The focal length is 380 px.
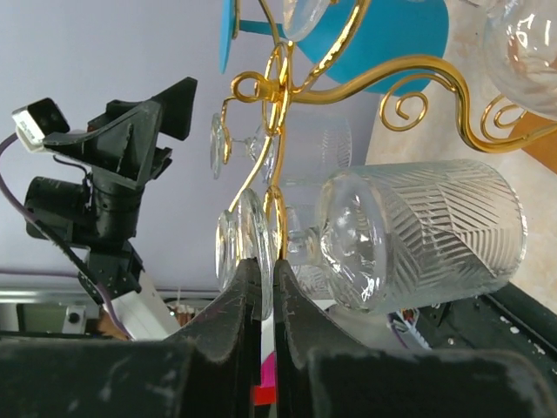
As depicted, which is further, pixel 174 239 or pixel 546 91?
pixel 174 239

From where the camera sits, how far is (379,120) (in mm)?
747

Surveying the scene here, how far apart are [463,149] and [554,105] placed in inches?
15.09

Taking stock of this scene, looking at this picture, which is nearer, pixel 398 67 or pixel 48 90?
pixel 398 67

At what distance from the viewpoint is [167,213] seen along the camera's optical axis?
0.807 meters

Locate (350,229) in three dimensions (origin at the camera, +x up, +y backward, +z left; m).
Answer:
(-0.008, -0.156, -0.030)

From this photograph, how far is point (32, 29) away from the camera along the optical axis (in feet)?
2.078

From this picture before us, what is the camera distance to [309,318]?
0.086 m

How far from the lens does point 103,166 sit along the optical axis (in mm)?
362

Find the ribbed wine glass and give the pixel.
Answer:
(431,226)

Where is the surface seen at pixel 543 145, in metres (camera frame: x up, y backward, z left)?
(0.065, -0.382, -0.271)

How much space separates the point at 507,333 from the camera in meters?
0.425

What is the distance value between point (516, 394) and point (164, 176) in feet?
2.590

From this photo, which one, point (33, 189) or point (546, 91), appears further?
point (33, 189)

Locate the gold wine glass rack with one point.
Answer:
[422,61]

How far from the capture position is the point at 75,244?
45.0cm

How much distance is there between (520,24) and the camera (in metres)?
0.149

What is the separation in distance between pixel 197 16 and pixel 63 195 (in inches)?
16.74

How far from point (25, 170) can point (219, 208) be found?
0.379 metres
